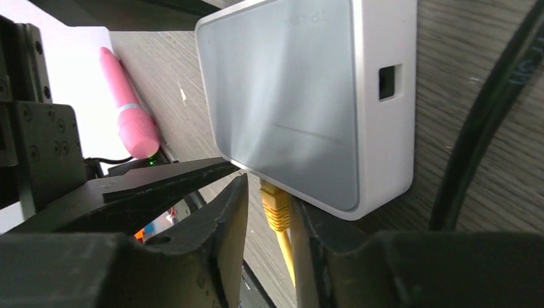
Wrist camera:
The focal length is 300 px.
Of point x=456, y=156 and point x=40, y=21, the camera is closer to point x=456, y=156.
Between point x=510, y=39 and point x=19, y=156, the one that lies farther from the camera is point x=19, y=156.
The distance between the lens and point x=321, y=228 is 8.4 cm.
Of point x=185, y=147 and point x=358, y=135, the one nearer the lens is point x=358, y=135.
